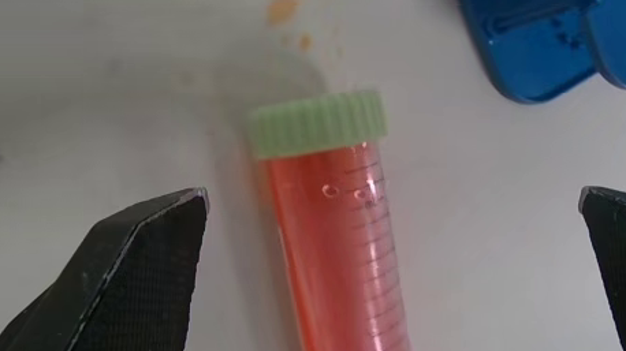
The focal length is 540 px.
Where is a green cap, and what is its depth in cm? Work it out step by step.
Location: (325, 123)
Edges: (250, 136), (383, 112)
Size in pixels = √((383 - 250)² + (136 - 112)²) = 135 px
True size ≈ 3.2 cm
Distance from the camera = focal length × true size / size in pixels = 540 × 3.2 / 135 = 12.8 cm
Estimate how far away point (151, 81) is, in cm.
13.2
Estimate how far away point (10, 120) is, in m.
0.121
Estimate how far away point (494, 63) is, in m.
0.165
